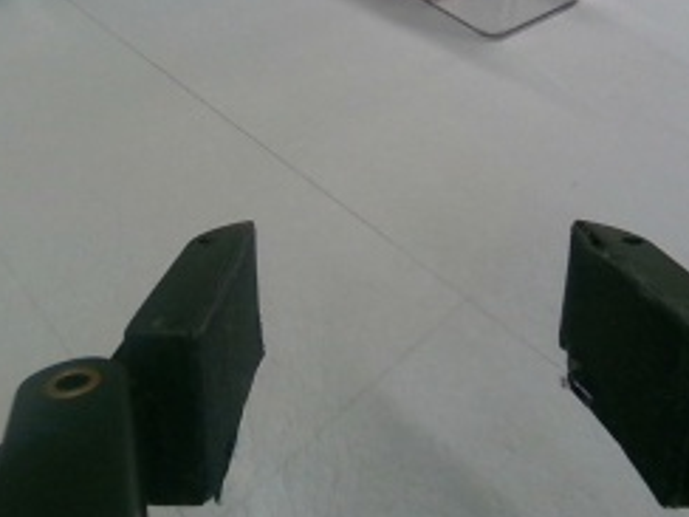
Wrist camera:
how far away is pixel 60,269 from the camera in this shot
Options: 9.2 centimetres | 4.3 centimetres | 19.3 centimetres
19.3 centimetres
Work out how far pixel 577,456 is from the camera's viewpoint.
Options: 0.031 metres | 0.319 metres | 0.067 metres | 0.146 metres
0.146 metres
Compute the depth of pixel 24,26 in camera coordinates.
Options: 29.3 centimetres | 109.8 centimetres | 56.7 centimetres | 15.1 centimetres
29.3 centimetres
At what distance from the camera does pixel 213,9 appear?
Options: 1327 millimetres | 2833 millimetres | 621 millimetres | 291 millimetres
291 millimetres
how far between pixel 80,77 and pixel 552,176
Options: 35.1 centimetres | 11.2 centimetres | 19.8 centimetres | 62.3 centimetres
19.8 centimetres
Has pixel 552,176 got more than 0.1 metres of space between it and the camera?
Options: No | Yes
Yes
